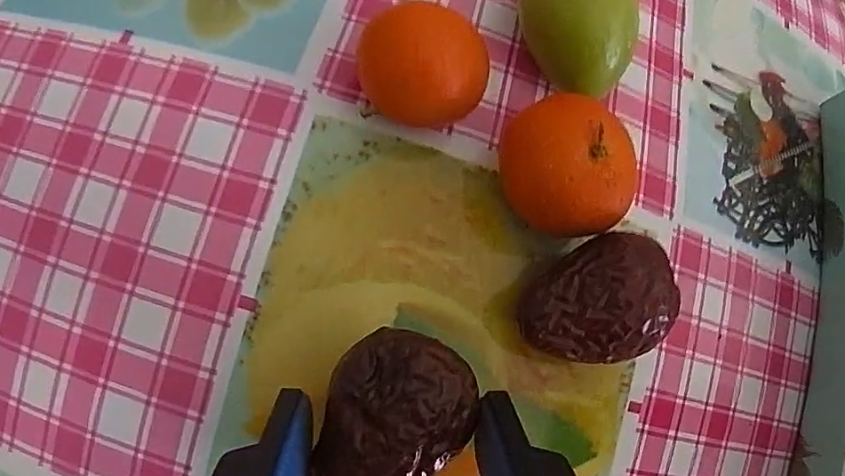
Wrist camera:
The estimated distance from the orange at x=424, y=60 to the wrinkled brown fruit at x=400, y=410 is 8.2 cm.
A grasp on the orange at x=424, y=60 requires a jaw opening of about 3.4 cm.
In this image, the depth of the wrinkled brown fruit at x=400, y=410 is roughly 10.8 cm.
